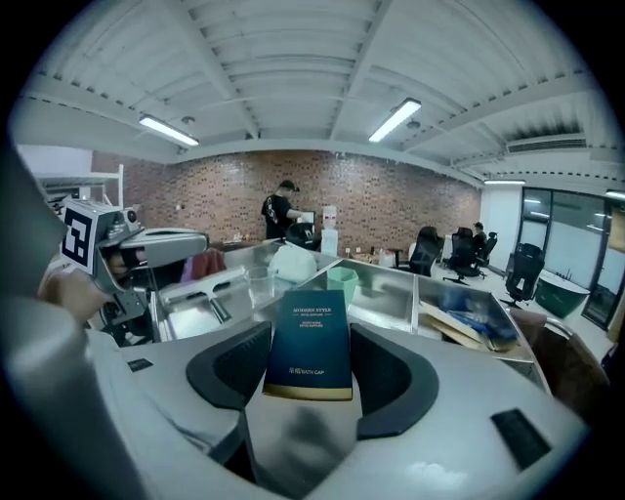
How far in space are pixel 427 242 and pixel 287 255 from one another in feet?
9.01

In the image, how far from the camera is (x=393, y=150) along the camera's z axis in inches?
136.11

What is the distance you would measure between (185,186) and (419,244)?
20.074 feet

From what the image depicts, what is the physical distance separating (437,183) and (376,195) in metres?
2.56

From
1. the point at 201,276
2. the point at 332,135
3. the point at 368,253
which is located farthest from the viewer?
the point at 368,253

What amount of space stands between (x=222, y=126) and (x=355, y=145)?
3505 millimetres

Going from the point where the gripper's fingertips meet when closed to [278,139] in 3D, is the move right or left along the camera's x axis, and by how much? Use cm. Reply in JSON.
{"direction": "left", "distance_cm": 74.4}

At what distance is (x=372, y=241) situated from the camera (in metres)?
4.23

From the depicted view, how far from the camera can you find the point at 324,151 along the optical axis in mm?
3461

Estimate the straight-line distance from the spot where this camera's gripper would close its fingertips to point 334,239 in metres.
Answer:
3.46

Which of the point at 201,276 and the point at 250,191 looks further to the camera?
the point at 250,191

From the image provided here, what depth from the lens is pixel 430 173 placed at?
11.998ft

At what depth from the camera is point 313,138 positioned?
3327mm

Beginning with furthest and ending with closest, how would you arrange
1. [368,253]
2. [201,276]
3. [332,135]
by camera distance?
1. [368,253]
2. [332,135]
3. [201,276]

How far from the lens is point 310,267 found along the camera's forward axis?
50.5cm

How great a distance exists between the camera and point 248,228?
12.795 ft

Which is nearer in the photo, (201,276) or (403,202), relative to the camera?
(201,276)

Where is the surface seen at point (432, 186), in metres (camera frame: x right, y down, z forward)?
(4.147, -2.265, 3.780)

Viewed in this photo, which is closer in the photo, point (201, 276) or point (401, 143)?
point (201, 276)

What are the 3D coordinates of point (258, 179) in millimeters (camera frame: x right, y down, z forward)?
(-1303, -1992, 3563)

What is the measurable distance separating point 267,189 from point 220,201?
138.7cm

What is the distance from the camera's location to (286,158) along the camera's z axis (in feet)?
11.36

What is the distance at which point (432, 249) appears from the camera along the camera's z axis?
2.08 m

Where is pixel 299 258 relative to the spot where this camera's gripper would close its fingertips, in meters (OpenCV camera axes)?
(-0.022, -0.038, 0.409)

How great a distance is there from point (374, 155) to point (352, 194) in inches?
53.41

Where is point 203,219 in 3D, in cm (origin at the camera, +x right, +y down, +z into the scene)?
(-303.4, -102.2, 373.8)
